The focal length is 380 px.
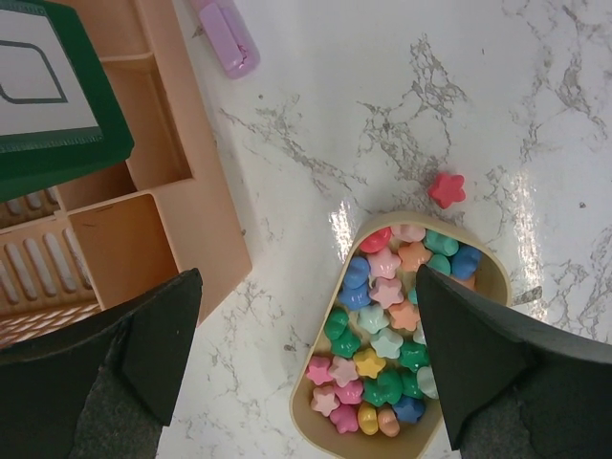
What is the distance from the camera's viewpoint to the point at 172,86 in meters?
0.238

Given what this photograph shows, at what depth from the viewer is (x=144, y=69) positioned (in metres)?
0.248

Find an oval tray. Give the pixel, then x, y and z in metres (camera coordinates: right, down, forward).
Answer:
(300, 422), at (-0.008, 0.145, 0.283)

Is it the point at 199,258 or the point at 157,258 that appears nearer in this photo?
the point at 199,258

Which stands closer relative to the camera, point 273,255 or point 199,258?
point 199,258

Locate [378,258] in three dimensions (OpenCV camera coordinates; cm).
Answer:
(4.6, 1.9, 26.0)

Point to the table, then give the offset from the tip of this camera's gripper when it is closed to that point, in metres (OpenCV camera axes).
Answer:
(382, 95), offset (0.049, -0.108, 0.098)

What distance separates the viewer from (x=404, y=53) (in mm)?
238

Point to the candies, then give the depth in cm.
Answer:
(387, 335), 27.1 cm

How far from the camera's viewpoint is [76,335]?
83 millimetres

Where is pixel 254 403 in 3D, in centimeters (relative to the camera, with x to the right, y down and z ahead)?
(-5.1, 15.5, 33.6)

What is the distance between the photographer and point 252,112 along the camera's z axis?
0.880 feet

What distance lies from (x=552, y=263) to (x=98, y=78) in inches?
11.32

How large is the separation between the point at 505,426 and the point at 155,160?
24.4 cm

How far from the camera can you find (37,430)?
63 mm

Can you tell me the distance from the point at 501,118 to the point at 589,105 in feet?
0.161

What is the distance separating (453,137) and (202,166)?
16.8 cm

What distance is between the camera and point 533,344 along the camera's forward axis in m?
0.075

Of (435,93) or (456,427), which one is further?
(435,93)

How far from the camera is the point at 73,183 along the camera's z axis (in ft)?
0.720
